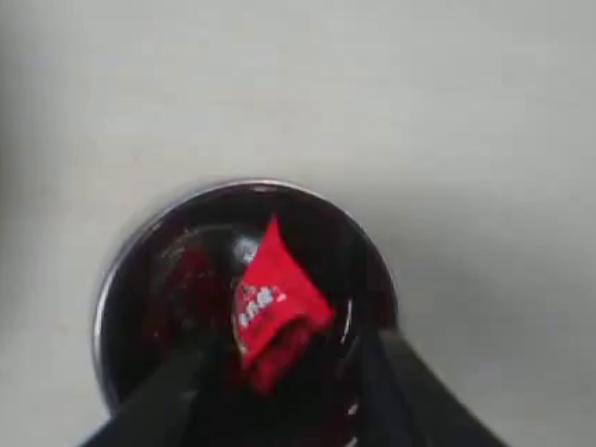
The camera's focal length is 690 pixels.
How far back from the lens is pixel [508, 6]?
24.8 cm.
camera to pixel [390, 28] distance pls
23.8 cm.
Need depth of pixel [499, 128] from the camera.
24.6 cm.
